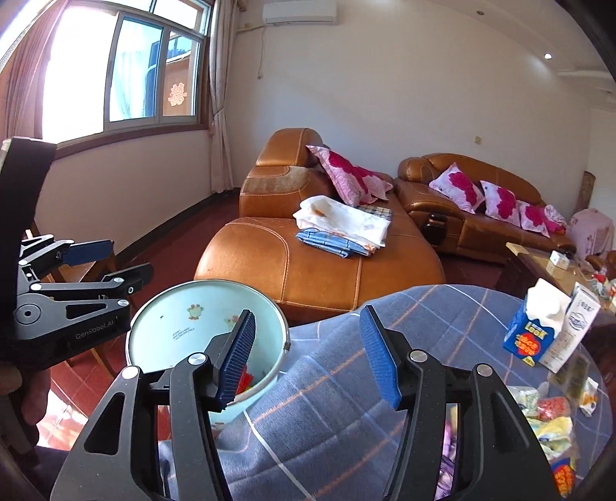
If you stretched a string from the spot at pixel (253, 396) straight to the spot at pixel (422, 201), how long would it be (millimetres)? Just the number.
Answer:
1740
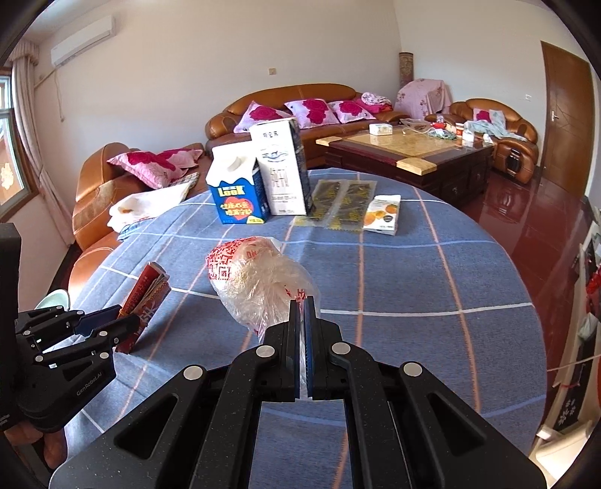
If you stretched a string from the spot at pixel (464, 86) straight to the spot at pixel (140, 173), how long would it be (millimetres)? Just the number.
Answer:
4219
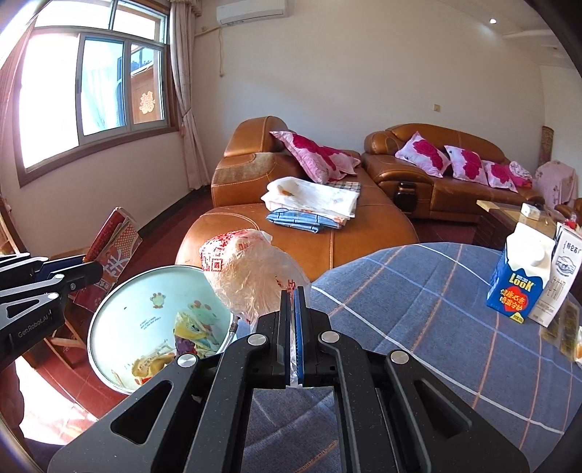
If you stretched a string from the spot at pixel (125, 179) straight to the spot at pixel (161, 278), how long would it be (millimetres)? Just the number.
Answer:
1666
